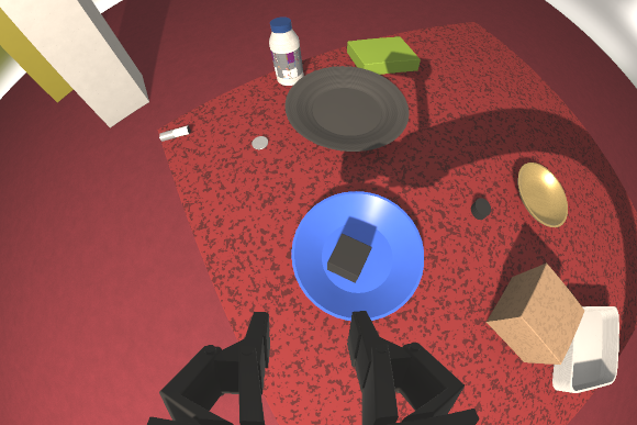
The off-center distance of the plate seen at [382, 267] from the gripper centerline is 3.8 inches right.
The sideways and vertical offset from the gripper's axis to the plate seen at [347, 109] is 2.9 inches right and 4.8 inches up.
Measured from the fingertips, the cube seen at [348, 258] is 6.3 inches away.
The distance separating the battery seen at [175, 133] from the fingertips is 15.5 inches.
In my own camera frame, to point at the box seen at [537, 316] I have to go down.
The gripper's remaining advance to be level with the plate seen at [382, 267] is 6.7 inches.
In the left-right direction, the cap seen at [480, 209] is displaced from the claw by 9.1 inches right.
